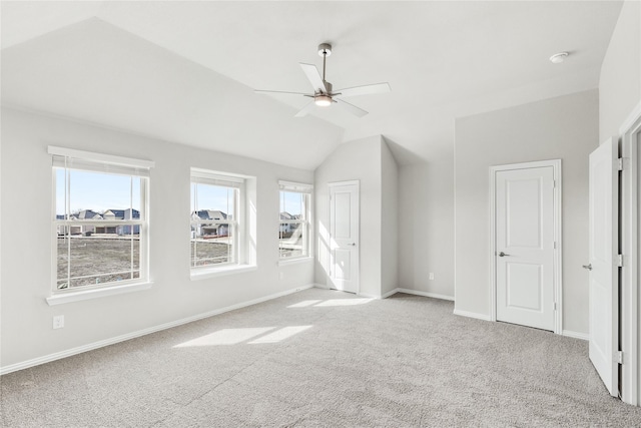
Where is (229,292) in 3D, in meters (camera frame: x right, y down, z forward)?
(-1.36, 1.17, 4.68)

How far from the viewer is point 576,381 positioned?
2637 millimetres

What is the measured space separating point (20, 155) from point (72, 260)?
3.64 feet

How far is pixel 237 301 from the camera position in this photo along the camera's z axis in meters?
4.79

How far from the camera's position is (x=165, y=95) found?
11.1ft

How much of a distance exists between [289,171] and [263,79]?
233 centimetres

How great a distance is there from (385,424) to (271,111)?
151 inches

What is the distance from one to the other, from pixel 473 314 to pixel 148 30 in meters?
4.89

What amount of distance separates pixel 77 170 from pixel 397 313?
14.1 ft

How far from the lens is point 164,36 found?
8.76 ft

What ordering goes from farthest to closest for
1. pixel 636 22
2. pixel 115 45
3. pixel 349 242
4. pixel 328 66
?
pixel 349 242
pixel 328 66
pixel 115 45
pixel 636 22

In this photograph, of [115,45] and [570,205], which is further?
[570,205]

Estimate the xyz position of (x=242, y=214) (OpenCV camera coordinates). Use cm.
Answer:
(-129, 0, 518)

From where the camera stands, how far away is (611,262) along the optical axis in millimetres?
2391

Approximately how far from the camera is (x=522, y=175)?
393 cm

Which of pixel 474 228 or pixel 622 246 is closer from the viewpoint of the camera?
pixel 622 246

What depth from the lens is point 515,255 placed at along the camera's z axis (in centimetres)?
399

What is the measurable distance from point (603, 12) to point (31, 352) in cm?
567

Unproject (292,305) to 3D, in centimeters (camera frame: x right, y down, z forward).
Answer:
(-44, 144, 493)

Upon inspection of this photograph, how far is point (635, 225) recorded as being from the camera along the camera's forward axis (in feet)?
7.45

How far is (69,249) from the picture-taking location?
3236 mm

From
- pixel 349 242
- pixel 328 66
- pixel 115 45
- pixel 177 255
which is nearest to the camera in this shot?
pixel 115 45

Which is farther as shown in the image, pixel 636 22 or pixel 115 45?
pixel 115 45
